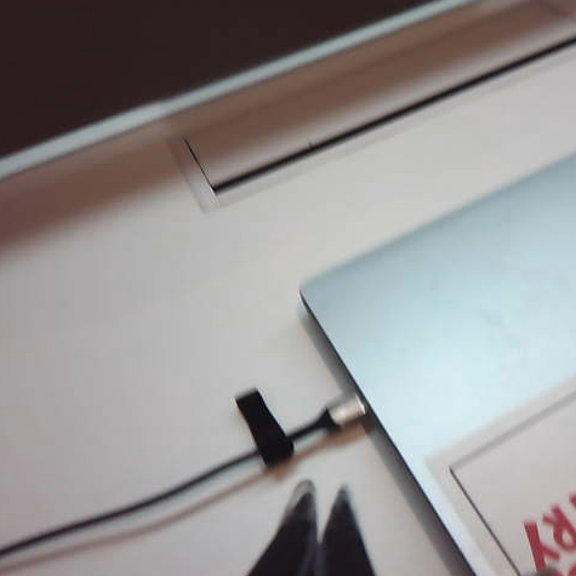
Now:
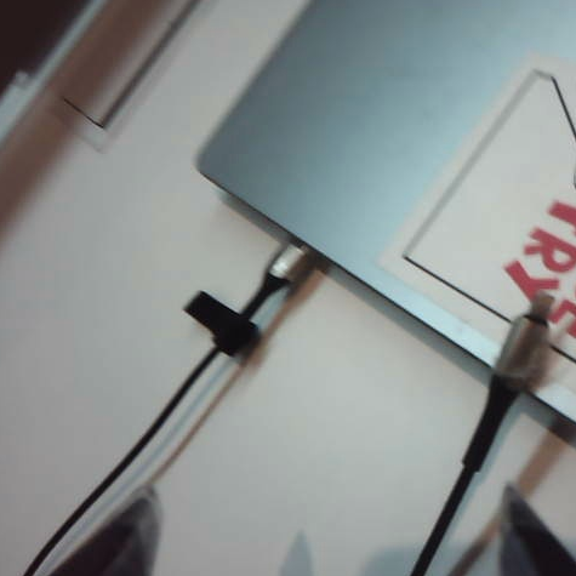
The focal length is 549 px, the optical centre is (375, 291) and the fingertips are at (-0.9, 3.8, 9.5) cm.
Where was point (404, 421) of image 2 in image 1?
out of view
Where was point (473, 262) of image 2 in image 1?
[502, 505]
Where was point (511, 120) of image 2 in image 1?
[563, 410]
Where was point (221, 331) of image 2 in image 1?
[261, 437]
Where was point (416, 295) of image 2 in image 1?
[449, 505]
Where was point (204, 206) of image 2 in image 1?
[281, 315]
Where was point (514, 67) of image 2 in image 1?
out of view
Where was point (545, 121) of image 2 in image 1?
out of view
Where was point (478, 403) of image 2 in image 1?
out of view
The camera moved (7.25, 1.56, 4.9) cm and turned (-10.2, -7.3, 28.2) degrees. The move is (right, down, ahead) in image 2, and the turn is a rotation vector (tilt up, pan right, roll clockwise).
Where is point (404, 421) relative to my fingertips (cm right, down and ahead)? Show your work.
In image 1: out of view, so can't triangulate
Estimated depth ≈ 18.5 cm
Right of the camera = (x - centre x) · depth / focal length = (404 - 375) · 18.5 / 549 = 1.0 cm
Down from the camera = (y - centre y) · depth / focal length = (421 - 291) · 18.5 / 549 = 4.4 cm
Offset = (right, down, depth) - fingertips = (1.0, 4.4, 18.5) - (-0.9, 3.8, 9.5) = (1.9, 0.6, 9.0) cm
Between the fingers? no
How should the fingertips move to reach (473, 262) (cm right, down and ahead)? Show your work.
In image 1: (502, 505)
Lens distortion: small
With the camera's turn undone = (502, 505) rotated by (10.2, 7.3, -28.2) degrees = (634, 309)
Shift in x = 634 - 473 = 161 px
Pixels from centre = 634 - 375 = 259 px
Depth = (focal length · move right - pixels from centre · move ahead) / shift = (549 · 7.25 - 259 · 4.9) / 161 = (3980.25 - 1269.1) / 161 = 2711.15 / 161 = 16.8 cm
Right of the camera = (x - centre x) · depth / focal length = (473 - 375) · 16.8 / 549 = 3.0 cm
Down from the camera = (y - centre y) · depth / focal length = (262 - 291) · 16.8 / 549 = -0.9 cm
Offset = (right, down, depth) - fingertips = (3.0, -0.9, 16.8) - (-0.9, 3.8, 9.5) = (3.9, -4.7, 7.3) cm
Between the fingers? no
